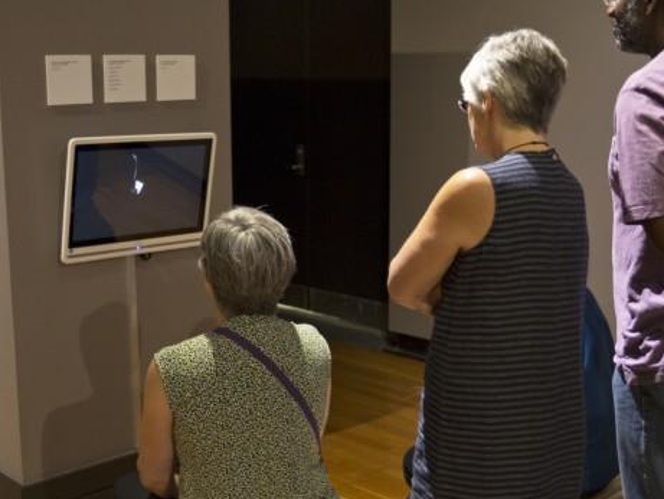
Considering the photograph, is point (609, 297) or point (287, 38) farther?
point (287, 38)

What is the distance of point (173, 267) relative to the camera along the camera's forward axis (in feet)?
12.0

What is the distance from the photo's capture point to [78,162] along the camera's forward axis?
3.22m

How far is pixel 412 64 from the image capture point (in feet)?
18.0

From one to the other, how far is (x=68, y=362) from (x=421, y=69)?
9.41 ft

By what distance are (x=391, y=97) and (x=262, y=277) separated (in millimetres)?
3802

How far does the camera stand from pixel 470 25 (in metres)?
5.18

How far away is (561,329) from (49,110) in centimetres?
202

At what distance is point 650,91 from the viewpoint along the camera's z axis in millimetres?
1882

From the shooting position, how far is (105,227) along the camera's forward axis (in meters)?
3.35

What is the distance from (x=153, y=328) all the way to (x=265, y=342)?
1.72 meters

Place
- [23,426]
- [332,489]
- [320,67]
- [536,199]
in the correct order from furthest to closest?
[320,67]
[23,426]
[332,489]
[536,199]

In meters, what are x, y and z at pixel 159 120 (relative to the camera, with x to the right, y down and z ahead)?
(-0.63, -0.47, 3.54)

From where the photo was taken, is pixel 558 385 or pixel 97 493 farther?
pixel 97 493

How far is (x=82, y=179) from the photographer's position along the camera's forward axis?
3.25m

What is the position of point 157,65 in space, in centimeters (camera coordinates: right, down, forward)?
(-63, -67, 350)

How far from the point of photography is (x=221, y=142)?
373cm

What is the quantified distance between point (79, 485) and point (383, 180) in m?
2.99

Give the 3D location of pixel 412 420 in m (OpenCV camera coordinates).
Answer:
(0.37, 0.79, 4.57)

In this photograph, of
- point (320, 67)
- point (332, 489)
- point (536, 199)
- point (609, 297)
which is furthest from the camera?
point (320, 67)

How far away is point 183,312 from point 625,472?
2066 millimetres

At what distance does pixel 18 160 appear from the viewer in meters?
3.16

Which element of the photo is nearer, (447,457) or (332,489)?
(447,457)
